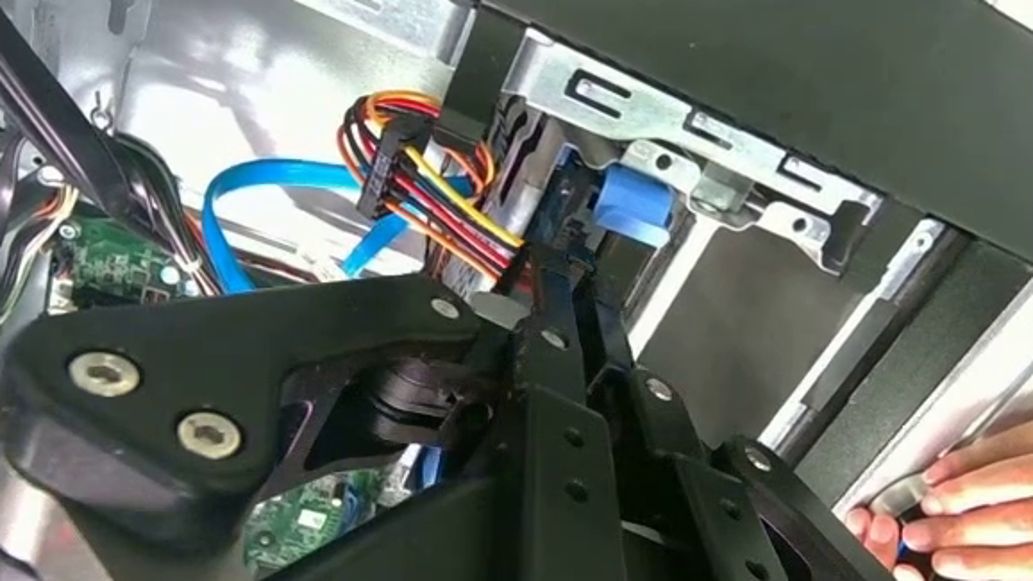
Is the blue bracket at pixel (637,206) more than 4 cm in width? Yes or no?

no

